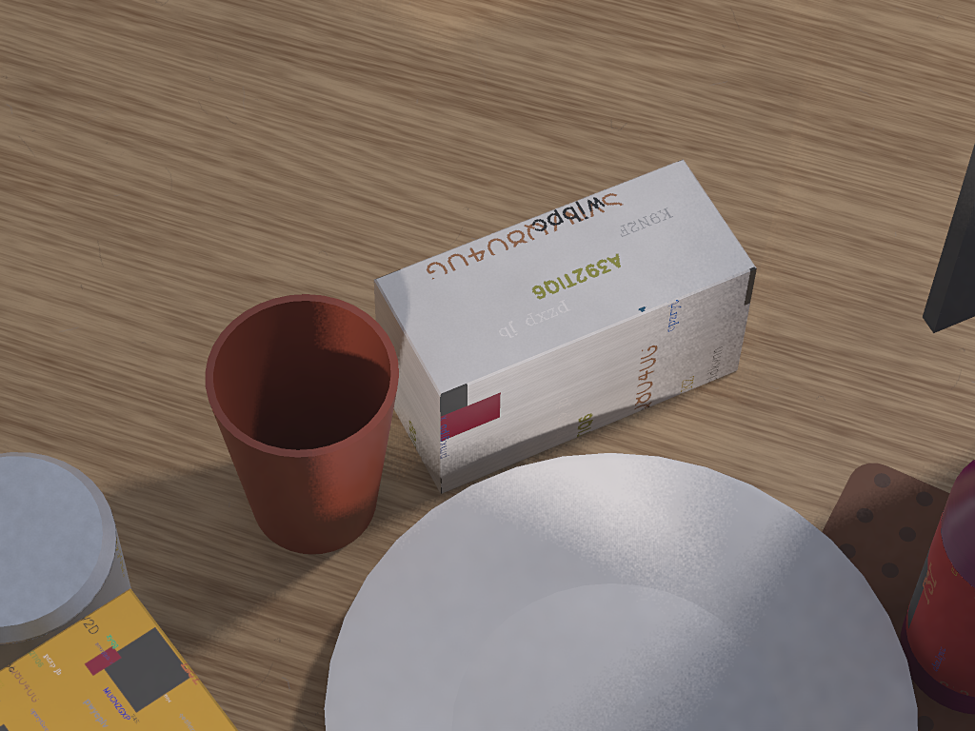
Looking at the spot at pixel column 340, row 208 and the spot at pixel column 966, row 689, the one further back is the spot at pixel column 340, row 208.
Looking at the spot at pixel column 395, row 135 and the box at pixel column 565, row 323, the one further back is the spot at pixel column 395, row 135.
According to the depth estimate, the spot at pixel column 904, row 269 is 99.5 cm from the camera.
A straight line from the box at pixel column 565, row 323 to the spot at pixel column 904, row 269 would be 18.4 cm long.
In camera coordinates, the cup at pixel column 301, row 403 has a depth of 91.6 cm.
